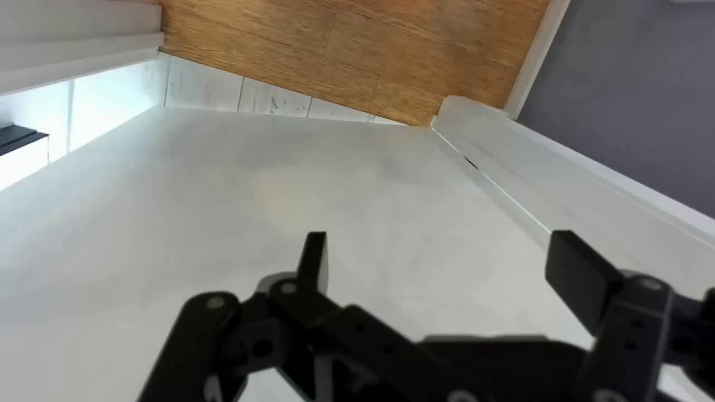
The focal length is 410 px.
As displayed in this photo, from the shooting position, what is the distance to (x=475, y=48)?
120.7 centimetres

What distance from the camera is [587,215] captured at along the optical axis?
0.588 meters

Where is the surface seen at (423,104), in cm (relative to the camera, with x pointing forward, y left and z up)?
(125.1, -19.1, 30.4)

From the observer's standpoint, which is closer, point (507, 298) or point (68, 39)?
point (507, 298)

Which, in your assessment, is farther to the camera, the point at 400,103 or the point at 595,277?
the point at 400,103

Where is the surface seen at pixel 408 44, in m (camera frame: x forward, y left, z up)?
(1.182, -0.138, 0.460)

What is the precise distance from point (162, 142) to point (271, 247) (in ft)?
1.545

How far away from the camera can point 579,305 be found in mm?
137

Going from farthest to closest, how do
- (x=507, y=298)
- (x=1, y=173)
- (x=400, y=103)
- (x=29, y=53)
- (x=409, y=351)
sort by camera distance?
(x=400, y=103) > (x=1, y=173) > (x=29, y=53) > (x=507, y=298) > (x=409, y=351)

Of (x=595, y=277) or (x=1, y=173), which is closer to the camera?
(x=595, y=277)

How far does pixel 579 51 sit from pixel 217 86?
0.977m

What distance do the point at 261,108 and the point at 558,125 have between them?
2.662 ft

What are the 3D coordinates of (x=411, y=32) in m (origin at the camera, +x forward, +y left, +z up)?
(1.171, -0.147, 0.491)

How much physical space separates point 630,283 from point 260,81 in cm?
117.7

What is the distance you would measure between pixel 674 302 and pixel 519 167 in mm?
707

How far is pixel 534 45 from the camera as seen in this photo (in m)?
1.208

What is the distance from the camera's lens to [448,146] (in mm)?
1105

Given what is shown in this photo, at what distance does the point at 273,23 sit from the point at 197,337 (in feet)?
3.863

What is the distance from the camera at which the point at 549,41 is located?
1.170 m

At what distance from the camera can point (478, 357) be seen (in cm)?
9.1

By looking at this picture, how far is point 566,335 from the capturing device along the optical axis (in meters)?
0.429

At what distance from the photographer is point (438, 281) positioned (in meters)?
0.485

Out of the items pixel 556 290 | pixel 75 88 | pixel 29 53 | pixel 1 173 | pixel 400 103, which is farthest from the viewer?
pixel 400 103
